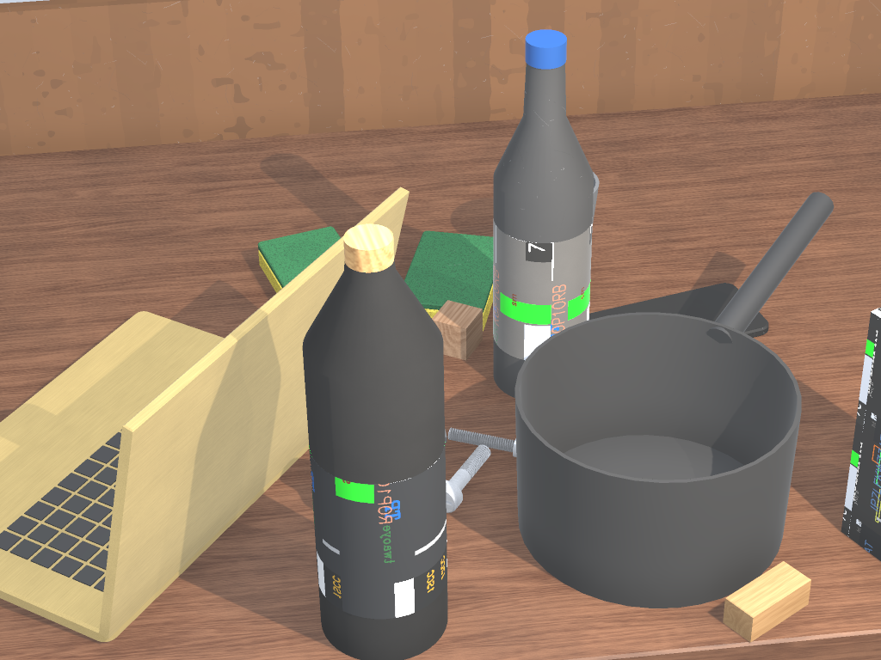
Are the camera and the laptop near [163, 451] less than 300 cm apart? Yes.
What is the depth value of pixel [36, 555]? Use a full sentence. The camera is separated from pixel [36, 555] by 139 cm.
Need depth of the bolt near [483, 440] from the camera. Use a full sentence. The estimated depth of the bolt near [483, 440] from the camera is 149 cm.
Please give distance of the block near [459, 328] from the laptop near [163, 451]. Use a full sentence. The straight-line distance between the block near [459, 328] and the laptop near [163, 451] is 39 cm.
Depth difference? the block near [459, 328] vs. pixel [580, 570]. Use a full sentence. Along the optical axis, the block near [459, 328] is offset behind pixel [580, 570] by 23 cm.
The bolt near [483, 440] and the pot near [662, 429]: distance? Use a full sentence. The bolt near [483, 440] and the pot near [662, 429] sit about 14 cm from each other.
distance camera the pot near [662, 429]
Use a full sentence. The distance between the camera and the pot near [662, 429] comes out to 150 cm.
